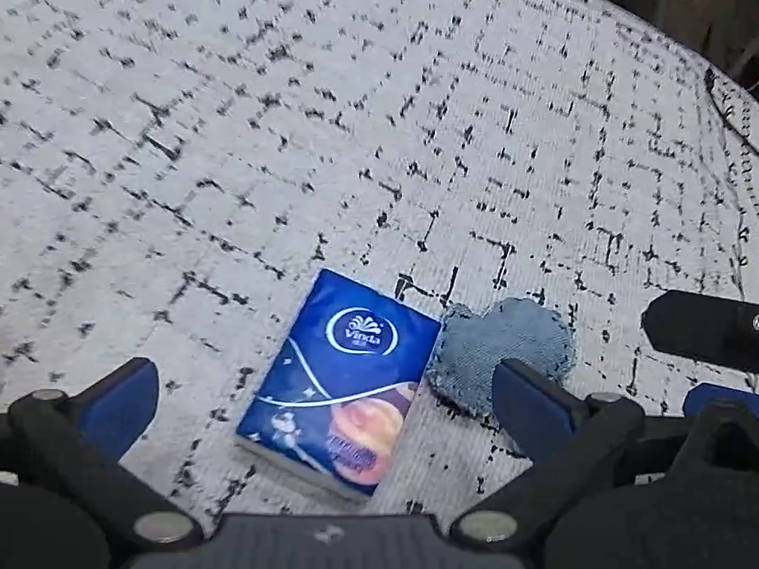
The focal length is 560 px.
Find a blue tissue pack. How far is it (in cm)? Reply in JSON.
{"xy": [344, 382], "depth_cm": 18.2}
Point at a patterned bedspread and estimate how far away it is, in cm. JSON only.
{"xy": [258, 71], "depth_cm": 28.8}
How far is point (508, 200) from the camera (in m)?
0.27
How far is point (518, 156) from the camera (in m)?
0.29
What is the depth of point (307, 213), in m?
0.24
